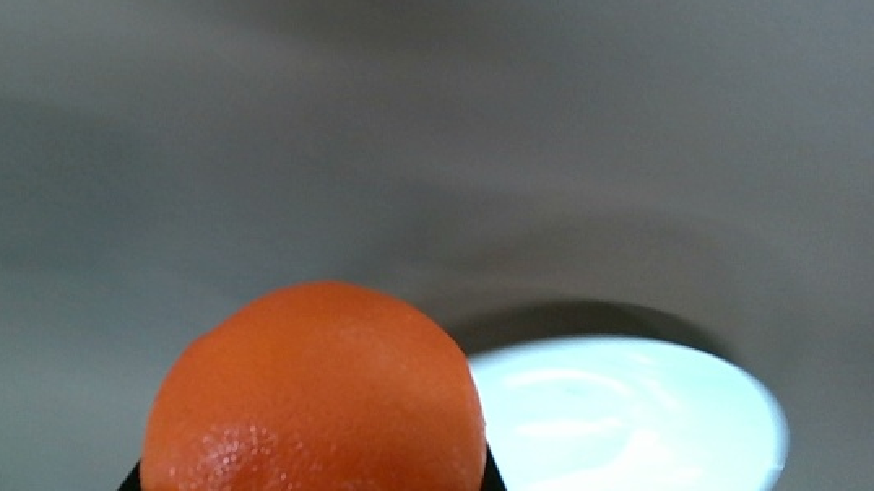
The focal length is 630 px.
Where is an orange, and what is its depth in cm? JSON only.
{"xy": [312, 454], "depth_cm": 11.8}
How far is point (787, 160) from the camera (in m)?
0.25
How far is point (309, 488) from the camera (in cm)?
11.6
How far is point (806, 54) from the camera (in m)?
0.22
